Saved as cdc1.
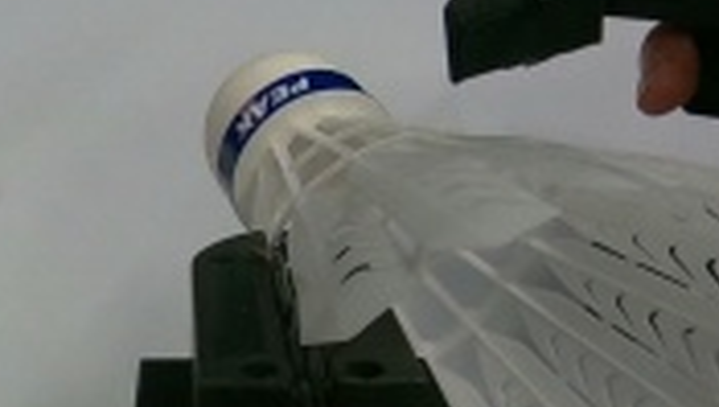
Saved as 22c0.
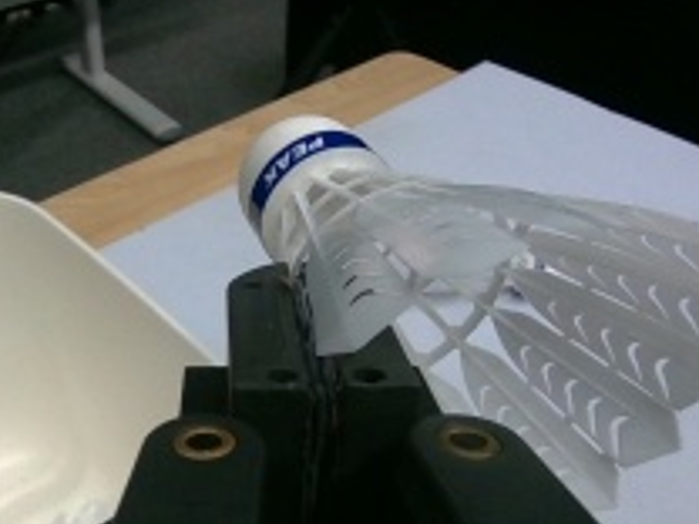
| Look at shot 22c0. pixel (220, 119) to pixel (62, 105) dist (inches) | 16 |
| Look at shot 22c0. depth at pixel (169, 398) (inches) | 9 |
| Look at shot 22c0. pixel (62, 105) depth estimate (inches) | 71 |
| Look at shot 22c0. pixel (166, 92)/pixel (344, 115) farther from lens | pixel (166, 92) |
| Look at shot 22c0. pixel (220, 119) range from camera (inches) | 73 |
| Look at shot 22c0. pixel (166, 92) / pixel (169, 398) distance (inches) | 71 |
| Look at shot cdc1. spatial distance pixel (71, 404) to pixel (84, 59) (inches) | 6 |
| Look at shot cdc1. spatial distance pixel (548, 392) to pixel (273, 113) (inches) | 2 |
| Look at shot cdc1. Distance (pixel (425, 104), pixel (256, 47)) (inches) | 3 |
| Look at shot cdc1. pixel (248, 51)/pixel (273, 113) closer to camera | pixel (273, 113) |
